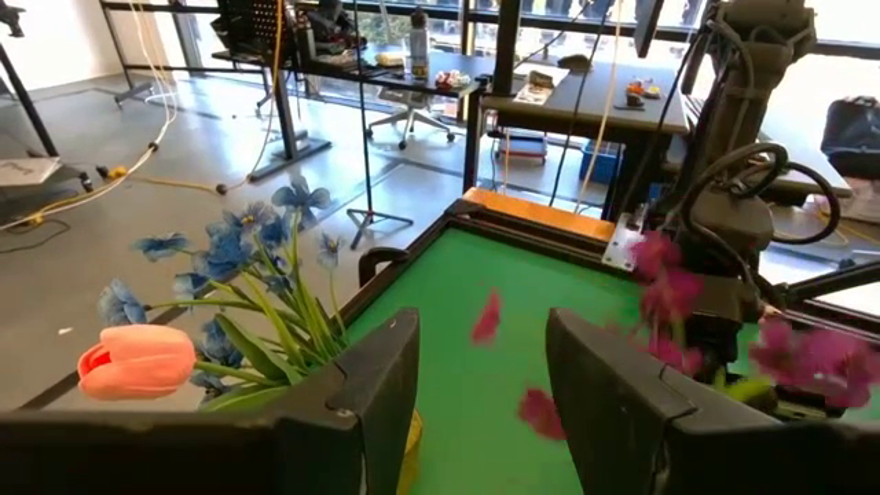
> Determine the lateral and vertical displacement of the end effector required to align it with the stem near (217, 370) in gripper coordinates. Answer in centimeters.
It's 13.9 cm left and 9.3 cm down.
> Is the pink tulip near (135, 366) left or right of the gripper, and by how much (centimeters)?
About 14.5 cm left.
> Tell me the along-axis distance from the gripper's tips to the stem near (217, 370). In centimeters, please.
Looks like 11.6 cm.
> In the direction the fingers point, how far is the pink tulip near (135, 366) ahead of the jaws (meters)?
It's 0.066 m.
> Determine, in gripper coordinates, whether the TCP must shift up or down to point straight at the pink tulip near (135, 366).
It's down.
